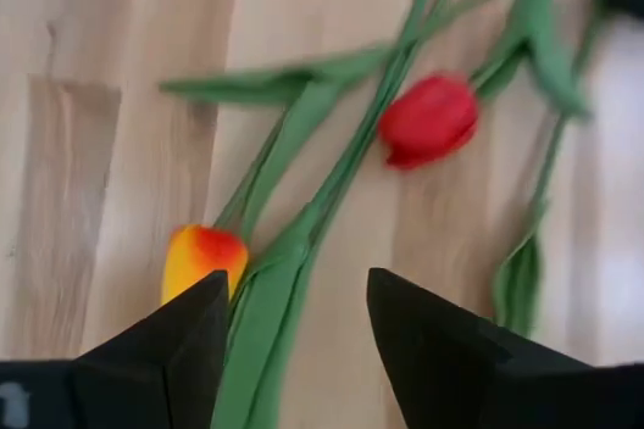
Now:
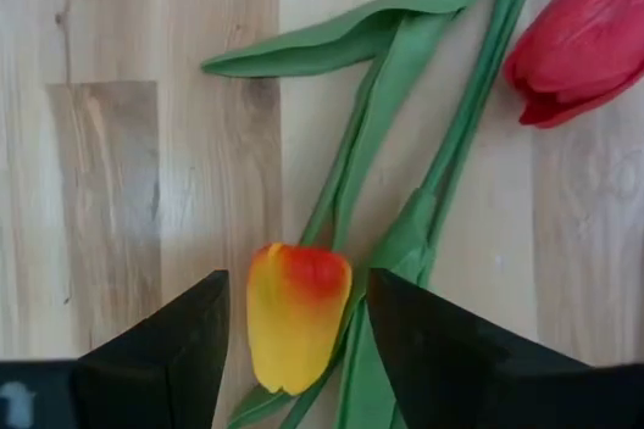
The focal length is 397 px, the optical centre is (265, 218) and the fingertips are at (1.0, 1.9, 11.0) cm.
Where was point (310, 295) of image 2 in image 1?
[213, 264]
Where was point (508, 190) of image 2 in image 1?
[377, 216]
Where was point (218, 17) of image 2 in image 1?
[182, 52]
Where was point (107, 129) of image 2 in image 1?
[75, 121]
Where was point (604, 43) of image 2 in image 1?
[432, 119]
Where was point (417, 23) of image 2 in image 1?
[322, 84]
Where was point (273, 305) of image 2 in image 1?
[183, 268]
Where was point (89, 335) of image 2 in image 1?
[26, 285]
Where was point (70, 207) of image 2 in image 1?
[30, 178]
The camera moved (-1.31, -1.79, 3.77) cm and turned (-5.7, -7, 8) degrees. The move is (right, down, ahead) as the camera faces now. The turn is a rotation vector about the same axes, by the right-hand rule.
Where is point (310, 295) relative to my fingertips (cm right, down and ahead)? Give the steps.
In image 1: (213, 264)
Lens distortion: small
Corrected for the turn = (213, 264) rotated by (5.7, 7, -8) degrees = (266, 227)
Shift in y = 227 − 295 = -68 px
Pixels from centre = 227 − 218 = 9 px
Depth = (focal length × move down − pixels from centre × move ahead) / shift = (397 × (-1.79) − 9 × 3.77) / (-68) = (-710.63 − 33.93) / (-68) = -744.56 / (-68) = 10.9 cm
Right of the camera = (x − centre x) × depth / focal length = (310 − 265) × 10.9 / 397 = 1.2 cm
Down from the camera = (y − centre y) × depth / focal length = (295 − 218) × 10.9 / 397 = 2.1 cm
Offset = (right, down, depth) − fingertips = (1.2, 2.1, 10.9) − (1.0, 1.9, 11.0) = (0.2, 0.2, -0.1) cm
Would the fingertips close on that exact spot? yes
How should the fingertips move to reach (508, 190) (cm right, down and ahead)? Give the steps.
In image 1: (377, 216)
Lens distortion: small
Corrected for the turn = (377, 216) rotated by (5.7, 7, -8) degrees = (428, 156)
Shift in x = 428 − 508 = -80 px
Pixels from centre = 428 − 265 = 163 px
Depth = (focal length × move right − pixels from centre × move ahead) / shift = (397 × (-1.31) − 163 × 3.77) / (-80) = (-520.07 − 614.51) / (-80) = -1134.58 / (-80) = 14.2 cm
Right of the camera = (x − centre x) × depth / focal length = (508 − 265) × 14.2 / 397 = 8.7 cm
Down from the camera = (y − centre y) × depth / focal length = (190 − 218) × 14.2 / 397 = -1.0 cm
Offset = (right, down, depth) − fingertips = (8.7, -1.0, 14.2) − (1.0, 1.9, 11.0) = (7.7, -2.9, 3.2) cm
Would the fingertips close on that exact spot? no
